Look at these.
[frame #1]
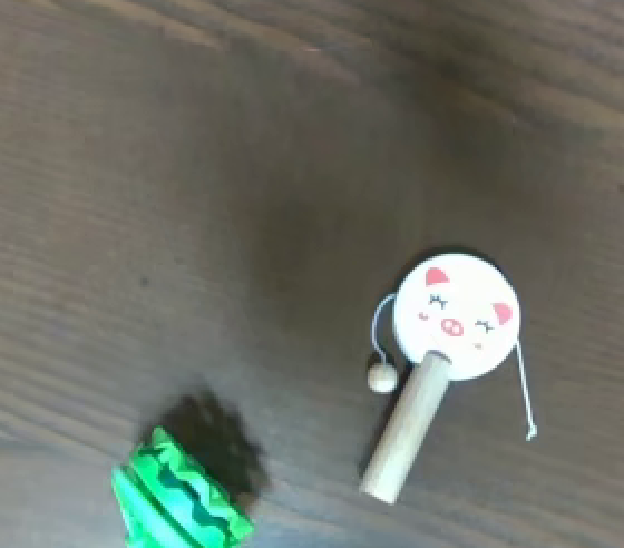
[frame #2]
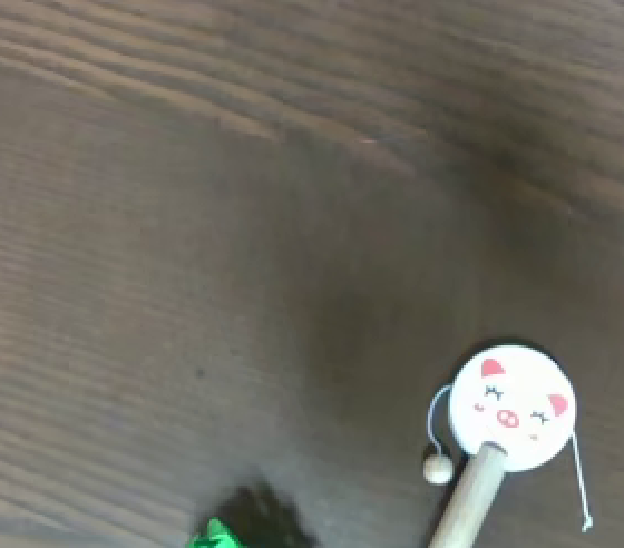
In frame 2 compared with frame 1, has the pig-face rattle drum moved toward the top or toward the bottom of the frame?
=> Toward the bottom.
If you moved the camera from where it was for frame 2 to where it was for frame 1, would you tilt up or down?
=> Down.
